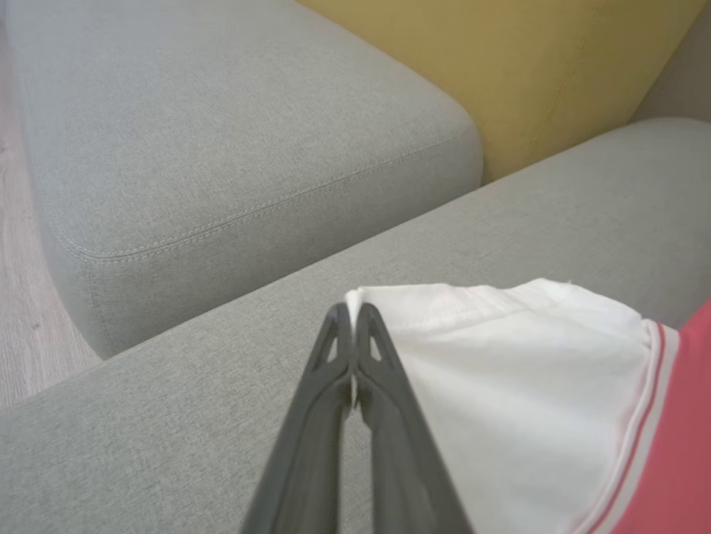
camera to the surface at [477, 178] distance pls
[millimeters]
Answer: The depth is 560 millimeters.
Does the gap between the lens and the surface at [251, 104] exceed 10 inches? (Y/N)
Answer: Y
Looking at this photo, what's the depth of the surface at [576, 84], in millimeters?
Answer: 487 millimeters, roughly.
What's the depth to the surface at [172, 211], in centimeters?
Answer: 35.0 centimeters or so.
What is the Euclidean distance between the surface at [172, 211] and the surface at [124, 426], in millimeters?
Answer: ~214 millimeters
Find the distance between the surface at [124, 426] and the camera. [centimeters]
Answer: The surface at [124, 426] sits about 19.8 centimeters away.
